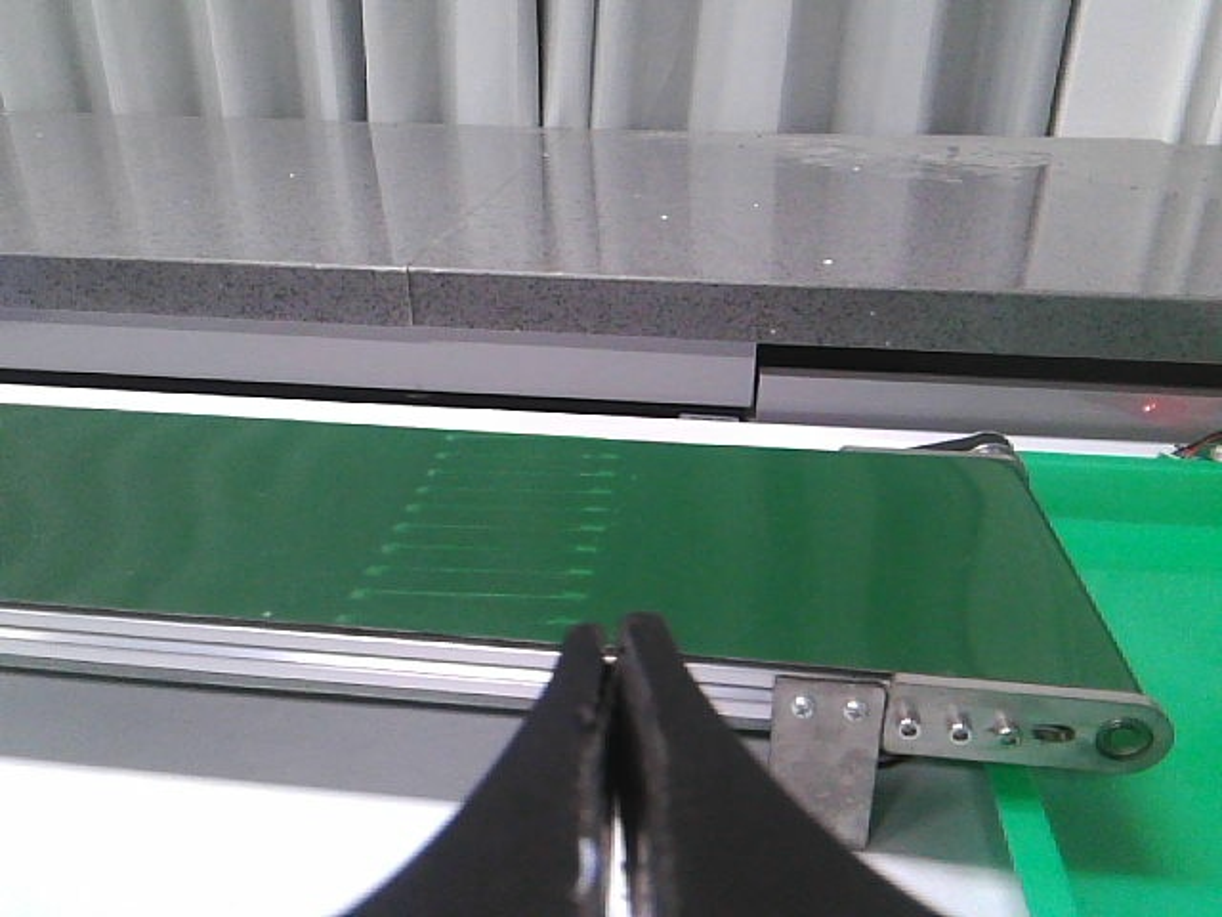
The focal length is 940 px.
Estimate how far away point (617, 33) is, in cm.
107.0
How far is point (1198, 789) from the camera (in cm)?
34.2
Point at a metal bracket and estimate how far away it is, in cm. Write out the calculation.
Position in the image: (825, 717)
Opposite edges: (770, 755), (874, 767)
Size in the image = sqrt((874 - 770)^2 + (767 - 755)^2) = 105 px
Physical size ≈ 3.3 cm
Distance = focal length * physical size / size in the image = 940 * 3.3 / 105 = 29.5 cm
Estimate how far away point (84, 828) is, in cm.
32.9
